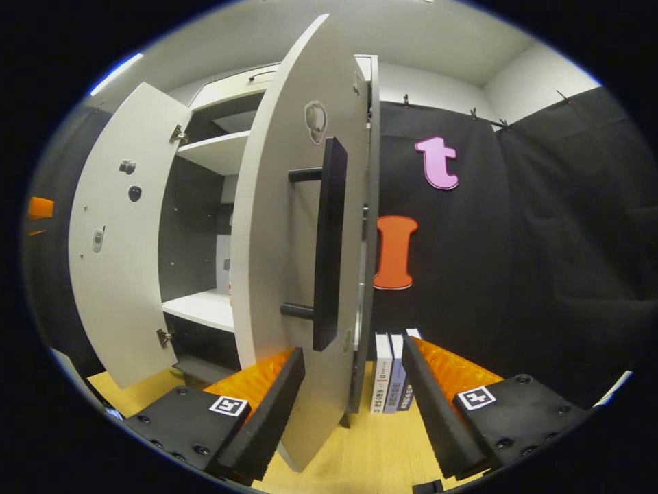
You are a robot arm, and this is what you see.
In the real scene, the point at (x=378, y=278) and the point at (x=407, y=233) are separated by 20 centimetres, point to point.
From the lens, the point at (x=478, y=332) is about 69 centimetres away.
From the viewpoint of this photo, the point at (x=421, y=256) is 73 centimetres away.
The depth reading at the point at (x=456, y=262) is 71 centimetres.
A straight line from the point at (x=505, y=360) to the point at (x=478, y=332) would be 23 centimetres long.
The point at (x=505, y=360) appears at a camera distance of 59 centimetres.
